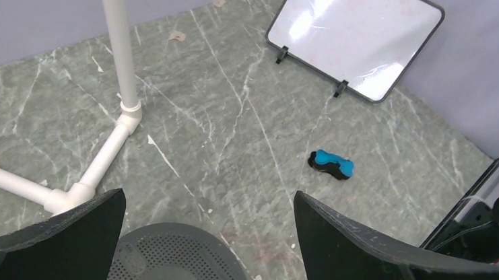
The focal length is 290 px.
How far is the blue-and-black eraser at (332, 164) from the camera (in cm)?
50.9
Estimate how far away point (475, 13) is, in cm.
58.6
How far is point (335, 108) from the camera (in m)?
0.630
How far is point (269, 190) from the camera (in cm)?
50.4
